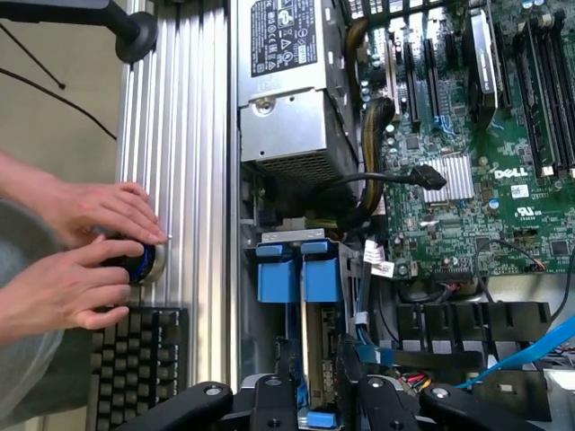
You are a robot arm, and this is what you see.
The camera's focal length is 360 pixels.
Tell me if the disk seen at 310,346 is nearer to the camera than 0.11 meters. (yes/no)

no

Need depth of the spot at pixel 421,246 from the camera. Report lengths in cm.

around 34.3 centimeters

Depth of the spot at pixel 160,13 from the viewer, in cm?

around 54.3 centimeters

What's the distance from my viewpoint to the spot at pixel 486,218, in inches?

around 12.9 inches

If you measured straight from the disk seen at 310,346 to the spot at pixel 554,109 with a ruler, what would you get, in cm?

around 30.2 centimeters

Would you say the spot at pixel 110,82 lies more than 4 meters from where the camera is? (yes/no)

no

